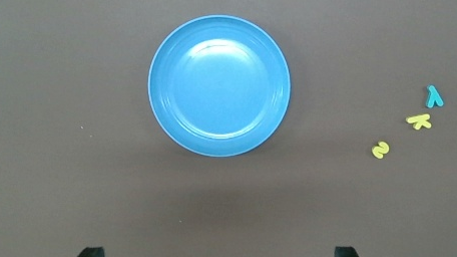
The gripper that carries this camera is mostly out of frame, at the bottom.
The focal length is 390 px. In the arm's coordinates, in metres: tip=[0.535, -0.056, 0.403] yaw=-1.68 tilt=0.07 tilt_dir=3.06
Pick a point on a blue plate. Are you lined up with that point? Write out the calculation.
Blue plate: pixel (219, 85)
Spot straight below the gripper: (238, 108)
Error right in the image: about -0.026 m
Error up in the image: about 0.032 m
Image right, in the arm's axes = (cos(yaw), sin(yaw)) = (cos(-1.68), sin(-1.68)) = (-0.109, -0.994)
Image up, in the arm's axes = (-sin(yaw), cos(yaw)) = (0.994, -0.109)
Move = error right * image right + error up * image up = -0.026 * (-0.109, -0.994) + 0.032 * (0.994, -0.109) = (0.035, 0.022) m
New position = tip + move = (0.535, -0.056) + (0.035, 0.022) = (0.570, -0.034) m
Distance to move = sqrt(0.035^2 + 0.022^2) = 0.041 m
Lined up (within 0.02 m)? 0.041 >= 0.02, so no
